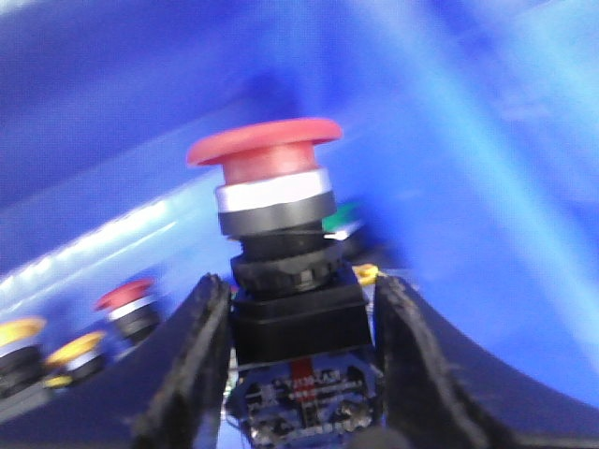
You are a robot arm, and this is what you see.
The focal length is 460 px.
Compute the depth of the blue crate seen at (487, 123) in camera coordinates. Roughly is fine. About 8 inches from the camera.
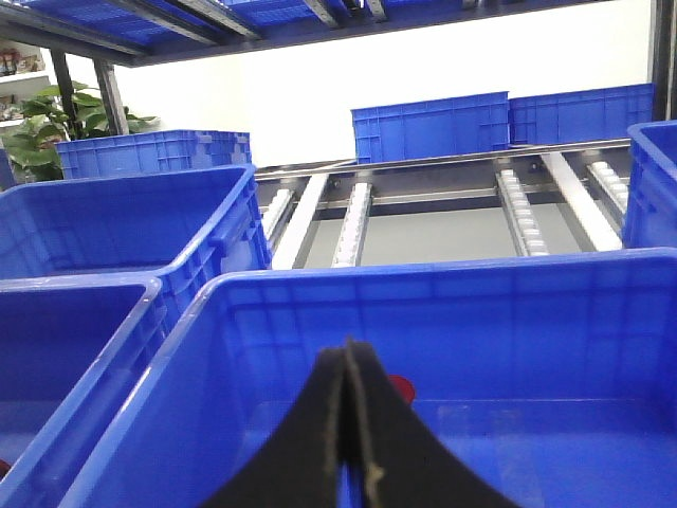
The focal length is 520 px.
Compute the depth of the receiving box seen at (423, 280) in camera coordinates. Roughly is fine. About 18 inches from the camera.
